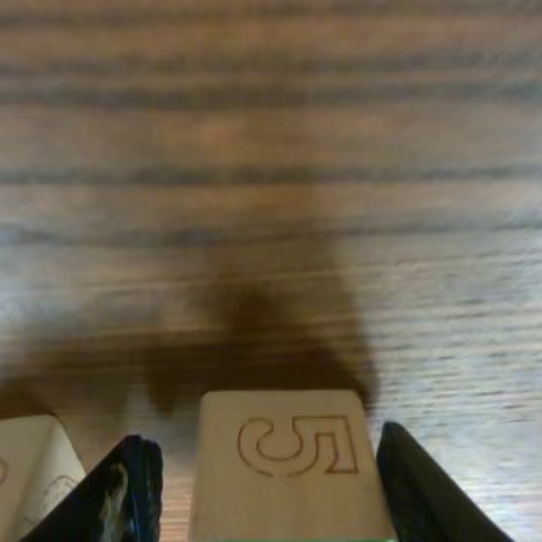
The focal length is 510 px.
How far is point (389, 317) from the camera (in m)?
0.088
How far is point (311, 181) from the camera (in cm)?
7.6
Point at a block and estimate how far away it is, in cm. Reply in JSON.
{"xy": [288, 492], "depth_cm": 7.7}
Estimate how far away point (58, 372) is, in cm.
9.5
